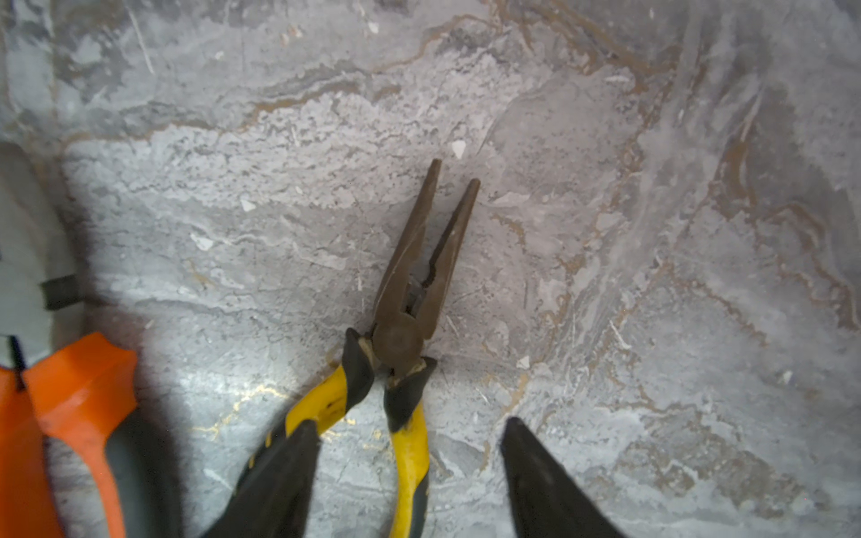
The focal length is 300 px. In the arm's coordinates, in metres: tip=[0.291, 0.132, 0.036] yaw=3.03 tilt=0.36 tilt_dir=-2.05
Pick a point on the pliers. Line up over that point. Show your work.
Pliers: pixel (67, 393)
Where the gripper would land: (406, 389)
Gap right in the picture ≈ -0.102 m
Gap up in the picture ≈ 0.017 m
Picture right, in the arm's axes = (cos(yaw), sin(yaw)) = (cos(3.03), sin(3.03)) = (-0.994, 0.111)
Picture up, in the arm's axes = (-sin(yaw), cos(yaw)) = (-0.111, -0.994)
Move = gap right × picture right + gap up × picture up = -0.102 × (-0.994, 0.111) + 0.017 × (-0.111, -0.994) = (0.100, -0.028) m
Target = tip + move = (0.291, 0.132) + (0.100, -0.028) = (0.391, 0.104) m
Distance to move = √(0.100² + (-0.028)²) = 0.104 m
Lined up already (within 0.02 m)? 0.104 ≥ 0.02, so no
